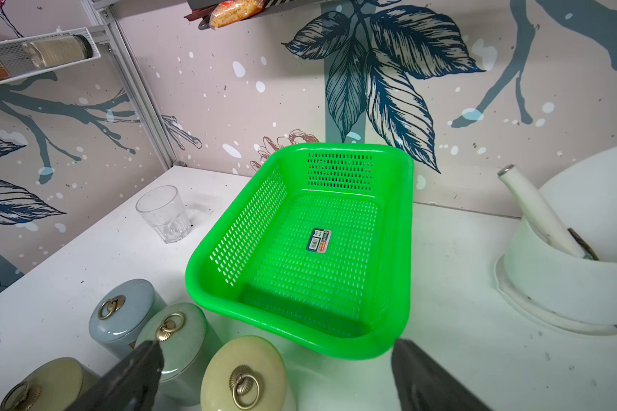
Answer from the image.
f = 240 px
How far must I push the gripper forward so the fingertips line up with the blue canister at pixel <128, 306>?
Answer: 15.2 centimetres
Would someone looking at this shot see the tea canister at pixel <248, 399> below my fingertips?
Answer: yes
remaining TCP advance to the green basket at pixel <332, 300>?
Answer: 19.9 centimetres
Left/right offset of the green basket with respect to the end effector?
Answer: right: 8.1 centimetres
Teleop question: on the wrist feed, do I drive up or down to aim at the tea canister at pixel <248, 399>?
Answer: down
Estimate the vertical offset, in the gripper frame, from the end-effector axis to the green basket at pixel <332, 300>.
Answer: down: 17.3 centimetres
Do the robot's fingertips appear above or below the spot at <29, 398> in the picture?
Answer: above
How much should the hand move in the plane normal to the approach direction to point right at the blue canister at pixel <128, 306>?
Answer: left: 18.0 centimetres, down: 13.8 centimetres
